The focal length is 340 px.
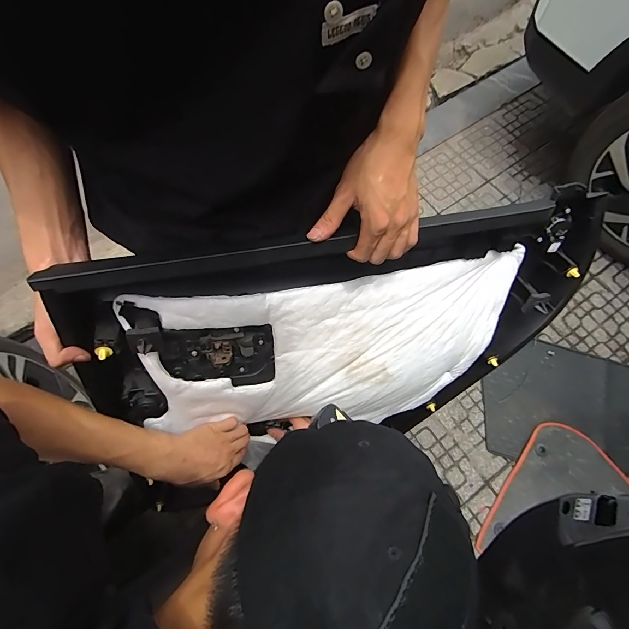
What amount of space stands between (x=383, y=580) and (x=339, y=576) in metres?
0.022

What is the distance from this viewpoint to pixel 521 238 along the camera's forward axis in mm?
531

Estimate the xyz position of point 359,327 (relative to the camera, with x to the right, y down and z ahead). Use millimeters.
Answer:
(66, 20, 500)

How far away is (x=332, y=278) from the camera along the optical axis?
478 mm

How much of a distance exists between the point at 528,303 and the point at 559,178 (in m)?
1.407

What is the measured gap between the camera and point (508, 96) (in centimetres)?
172.2

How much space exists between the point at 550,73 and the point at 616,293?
867 millimetres

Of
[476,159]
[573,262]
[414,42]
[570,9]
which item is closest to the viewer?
[414,42]

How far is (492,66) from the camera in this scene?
1.868 m

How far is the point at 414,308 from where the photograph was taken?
1.695 ft

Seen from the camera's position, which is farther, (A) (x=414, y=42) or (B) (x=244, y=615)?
(A) (x=414, y=42)

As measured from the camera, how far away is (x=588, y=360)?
124.6cm

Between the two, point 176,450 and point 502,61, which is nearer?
point 176,450

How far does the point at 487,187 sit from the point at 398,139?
1.464 m

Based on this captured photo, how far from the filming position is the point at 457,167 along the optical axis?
5.252 ft

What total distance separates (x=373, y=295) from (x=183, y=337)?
0.267 meters

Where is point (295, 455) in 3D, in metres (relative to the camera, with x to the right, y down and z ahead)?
(-0.013, 0.099, 0.238)

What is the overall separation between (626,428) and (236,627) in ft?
4.853

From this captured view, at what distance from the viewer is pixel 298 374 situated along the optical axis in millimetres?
514

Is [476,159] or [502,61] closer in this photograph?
[476,159]

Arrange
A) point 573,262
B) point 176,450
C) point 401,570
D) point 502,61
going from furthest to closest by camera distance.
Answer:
point 502,61 → point 573,262 → point 176,450 → point 401,570

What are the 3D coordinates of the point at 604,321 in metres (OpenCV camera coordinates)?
(1.122, 0.026, 1.316)

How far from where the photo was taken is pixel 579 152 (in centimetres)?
140.2
